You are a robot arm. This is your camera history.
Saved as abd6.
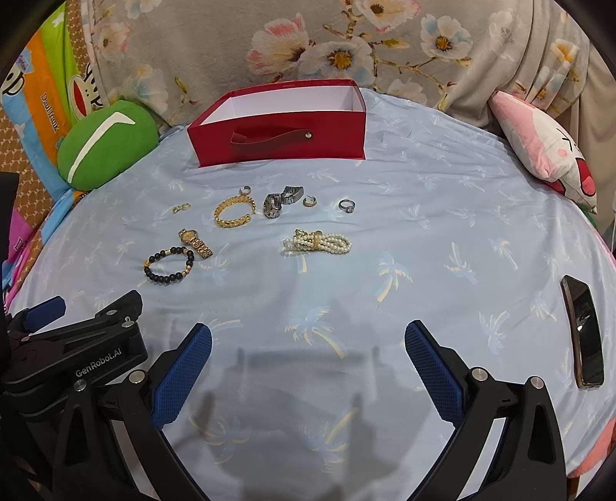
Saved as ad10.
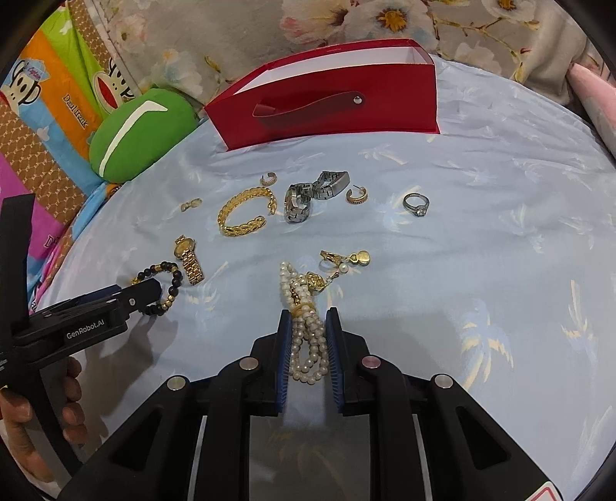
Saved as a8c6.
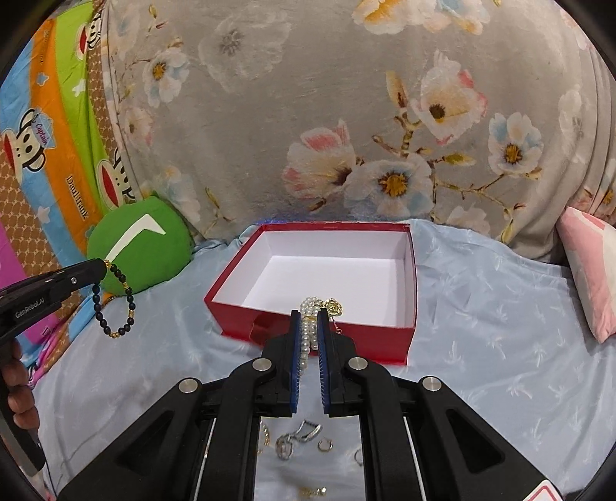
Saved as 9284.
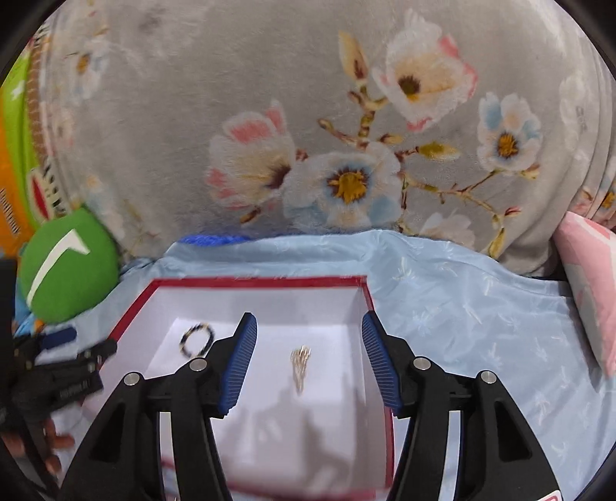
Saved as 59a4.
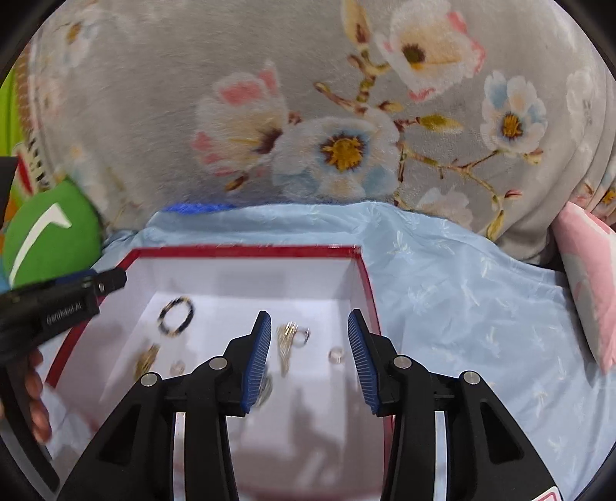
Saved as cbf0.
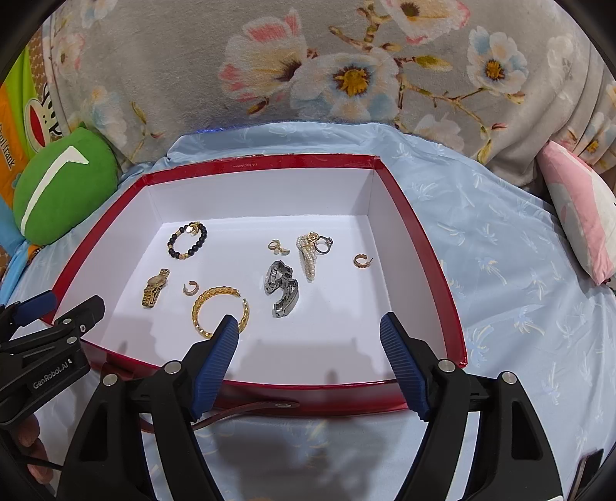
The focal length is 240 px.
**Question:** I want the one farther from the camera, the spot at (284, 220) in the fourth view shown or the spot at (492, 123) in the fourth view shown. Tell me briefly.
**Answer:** The spot at (284, 220) in the fourth view shown sits farther back.

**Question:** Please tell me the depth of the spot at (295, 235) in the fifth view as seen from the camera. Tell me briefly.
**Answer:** It's 398mm away.

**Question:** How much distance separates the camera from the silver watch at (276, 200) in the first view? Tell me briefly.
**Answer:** Roughly 298mm.

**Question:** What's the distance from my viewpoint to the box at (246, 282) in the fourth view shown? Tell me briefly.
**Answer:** Close to 314mm.

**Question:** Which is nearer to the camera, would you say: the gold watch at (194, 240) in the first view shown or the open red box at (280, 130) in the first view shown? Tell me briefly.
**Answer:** That would be the gold watch.

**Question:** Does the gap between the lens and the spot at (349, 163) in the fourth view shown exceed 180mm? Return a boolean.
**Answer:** true

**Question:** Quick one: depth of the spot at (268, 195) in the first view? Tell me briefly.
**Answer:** Depth: 296mm.

